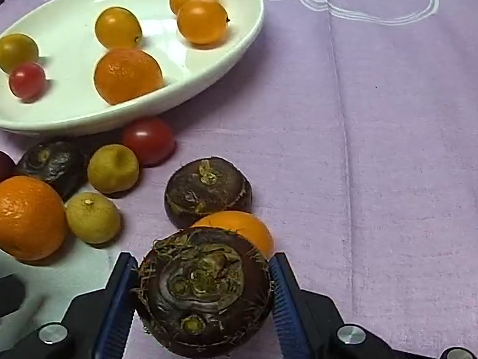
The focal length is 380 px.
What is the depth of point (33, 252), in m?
0.172
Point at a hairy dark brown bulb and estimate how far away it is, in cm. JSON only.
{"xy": [205, 302], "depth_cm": 10.4}
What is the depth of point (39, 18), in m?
0.352
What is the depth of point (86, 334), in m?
0.080
